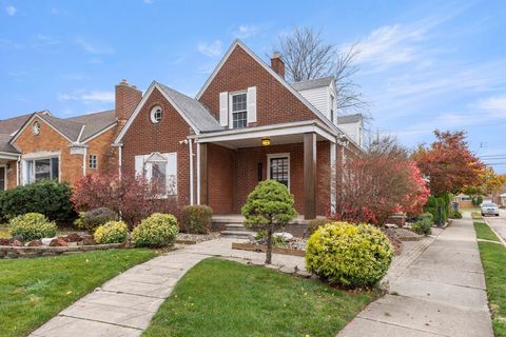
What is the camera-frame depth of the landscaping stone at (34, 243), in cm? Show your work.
Edge pixels: (26, 245), (42, 243)
Physical size across the line of sight ≈ 39.2 cm
Apparent size = √((42 − 26)² + (245 − 243)²) = 16 px
Focal length ≈ 350 px
Depth = focal length × physical size ÷ apparent size = 350 × 39.2 ÷ 16 = 857.5 cm
